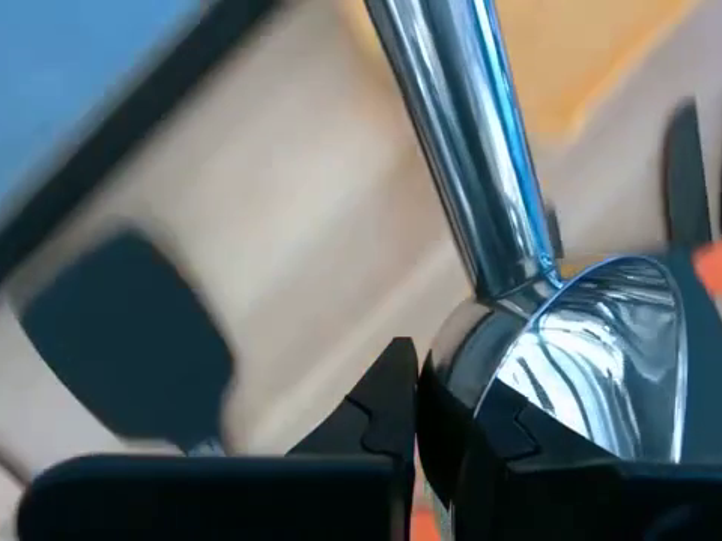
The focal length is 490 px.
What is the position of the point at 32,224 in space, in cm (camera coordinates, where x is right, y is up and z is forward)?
(-17.0, 2.4, 25.4)

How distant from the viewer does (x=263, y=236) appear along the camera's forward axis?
0.254m

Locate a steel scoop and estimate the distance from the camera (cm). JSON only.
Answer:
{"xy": [579, 361], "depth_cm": 10.0}

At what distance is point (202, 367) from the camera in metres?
0.252

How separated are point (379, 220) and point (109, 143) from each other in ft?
0.473

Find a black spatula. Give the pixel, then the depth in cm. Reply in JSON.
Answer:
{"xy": [127, 346], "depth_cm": 24.4}

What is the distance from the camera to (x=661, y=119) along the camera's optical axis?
0.240 meters

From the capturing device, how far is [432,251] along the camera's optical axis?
24.7 cm

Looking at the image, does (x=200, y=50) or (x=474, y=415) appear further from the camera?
(x=200, y=50)

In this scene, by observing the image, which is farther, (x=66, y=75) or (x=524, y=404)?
(x=66, y=75)

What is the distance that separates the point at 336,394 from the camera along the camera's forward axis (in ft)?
0.817

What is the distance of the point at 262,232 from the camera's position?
254 mm

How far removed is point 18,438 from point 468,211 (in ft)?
0.936

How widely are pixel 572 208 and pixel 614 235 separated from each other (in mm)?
25

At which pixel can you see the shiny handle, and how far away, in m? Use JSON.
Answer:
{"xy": [459, 136], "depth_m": 0.079}

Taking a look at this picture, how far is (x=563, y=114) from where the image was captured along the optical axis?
9.54 inches

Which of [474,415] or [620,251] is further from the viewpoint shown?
[620,251]

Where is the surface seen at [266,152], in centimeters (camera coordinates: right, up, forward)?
(-4.9, 6.1, 25.5)

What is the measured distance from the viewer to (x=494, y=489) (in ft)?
0.196

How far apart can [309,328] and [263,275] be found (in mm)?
36
